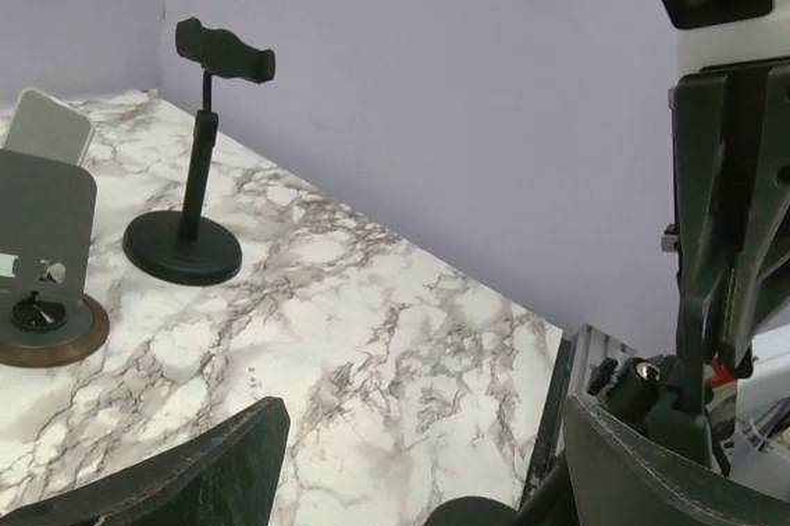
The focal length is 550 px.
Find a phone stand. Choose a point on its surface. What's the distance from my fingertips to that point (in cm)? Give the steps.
Where the fingertips would meet: pixel (424, 410), depth ≈ 14.9 cm
Phone stand: pixel (181, 246), depth ≈ 54.4 cm
Ahead = object depth - fingertip depth = 54.4 - 14.9 = 39.5 cm
Right of the fingertips ≈ -26.3 cm
Down from the fingertips ≈ -11.3 cm
Total distance = √(ahead² + right² + down²) = √(39.5² + (-26.3)² + (-11.3)²) = 48.8 cm
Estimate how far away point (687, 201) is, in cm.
24.6
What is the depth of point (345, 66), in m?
0.731
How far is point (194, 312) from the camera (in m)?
0.509
